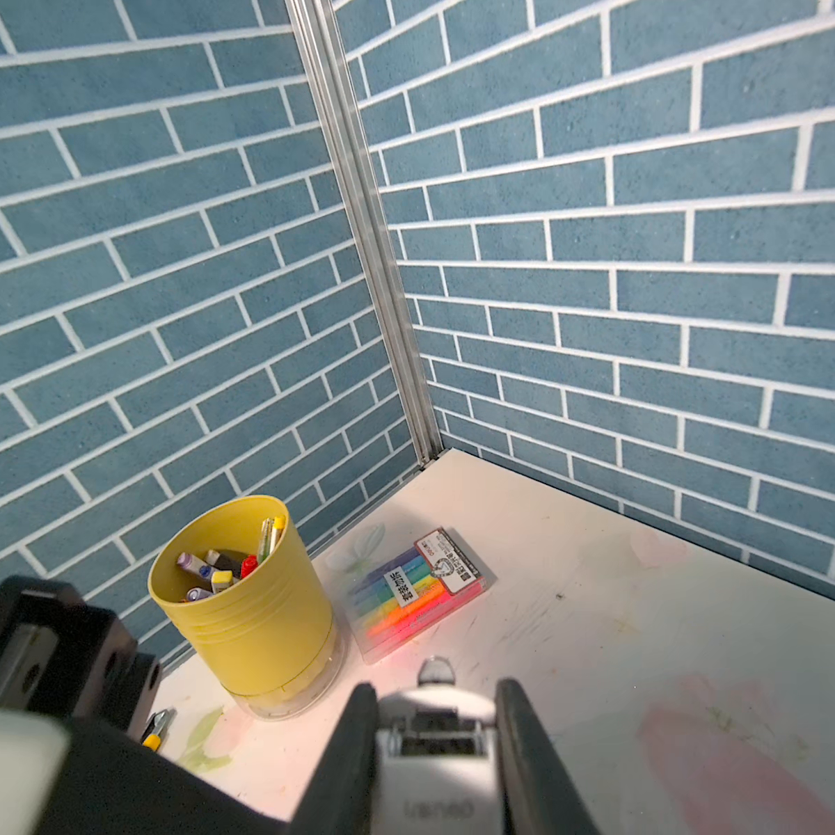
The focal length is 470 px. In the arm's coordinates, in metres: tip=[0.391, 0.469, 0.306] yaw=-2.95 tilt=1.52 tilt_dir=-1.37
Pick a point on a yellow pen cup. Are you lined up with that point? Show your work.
Yellow pen cup: at (263, 633)
Spot straight below the gripper: (428, 701)
Error right in the image ~ -0.179 m
Error up in the image ~ 0.197 m
Image right, in the arm's axes = (cos(yaw), sin(yaw)) = (cos(-2.95), sin(-2.95)) = (-0.982, -0.190)
Image up, in the arm's axes = (-sin(yaw), cos(yaw)) = (0.190, -0.982)
Move = error right * image right + error up * image up = -0.179 * (-0.982, -0.190) + 0.197 * (0.190, -0.982) = (0.213, -0.159) m
Goal = tip + move = (0.391, 0.469) + (0.213, -0.159) = (0.604, 0.310) m
Distance to move = sqrt(0.213**2 + (-0.159)**2) = 0.266 m
Lined up (within 0.02 m)? 0.266 >= 0.02, so no
